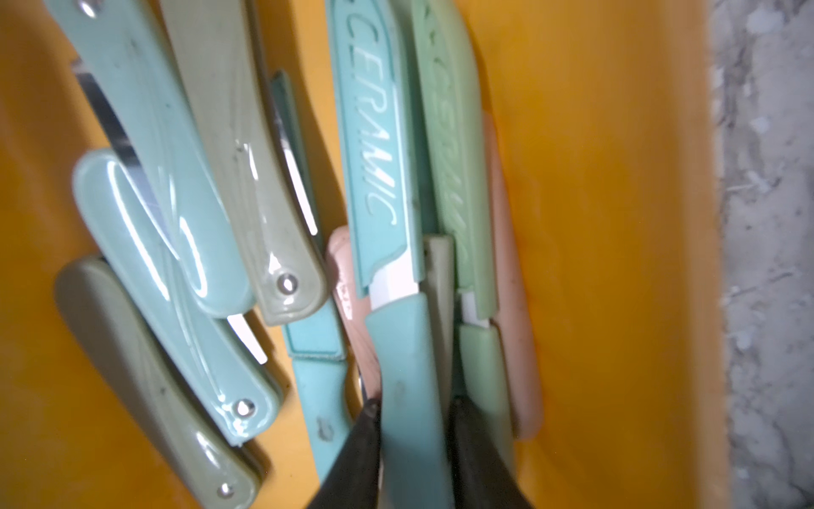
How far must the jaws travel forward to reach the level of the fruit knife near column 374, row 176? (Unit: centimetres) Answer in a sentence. For the fingertips to be even with the fruit knife near column 374, row 176, the arm must advance 0.9 cm.
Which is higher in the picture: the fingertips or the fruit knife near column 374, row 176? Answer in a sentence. In the picture, the fruit knife near column 374, row 176 appears higher than the fingertips.
